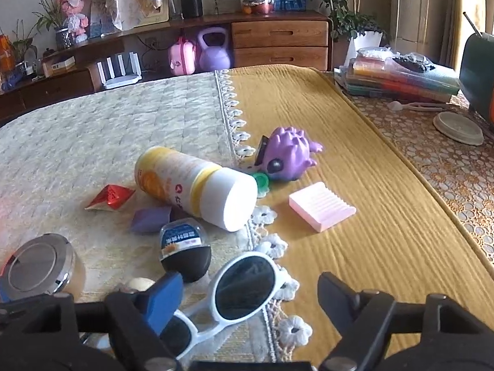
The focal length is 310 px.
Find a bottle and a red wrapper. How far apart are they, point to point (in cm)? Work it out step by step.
Bottle: at (209, 191), depth ≈ 22.0 cm
Red wrapper: at (113, 197), depth ≈ 25.4 cm
Difference across the image ≈ 9.3 cm
Depth difference = 25.4 - 22.0 = 3.4 cm
Straight-line distance = sqrt(difference across the image^2 + depth difference^2) = sqrt(9.3^2 + 3.4^2) = 9.9 cm
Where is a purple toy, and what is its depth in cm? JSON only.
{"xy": [284, 154], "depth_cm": 25.9}
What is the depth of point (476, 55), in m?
0.349
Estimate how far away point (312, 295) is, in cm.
19.5
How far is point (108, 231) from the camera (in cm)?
25.0
